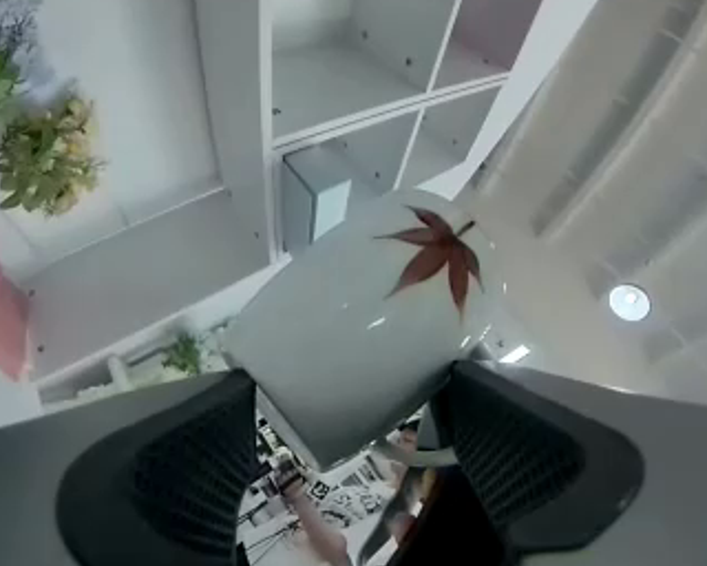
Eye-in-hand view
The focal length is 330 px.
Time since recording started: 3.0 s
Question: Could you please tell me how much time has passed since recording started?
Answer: 3.0 s have passed since recording started.

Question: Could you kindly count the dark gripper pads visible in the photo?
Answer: There are two dark gripper pads.

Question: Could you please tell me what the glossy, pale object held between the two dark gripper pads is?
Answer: It appears to be a cup.

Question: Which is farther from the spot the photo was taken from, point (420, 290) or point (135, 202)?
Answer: point (135, 202)

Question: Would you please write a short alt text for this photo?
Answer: A gripper holds a pale item up in a bright room with white shelving.

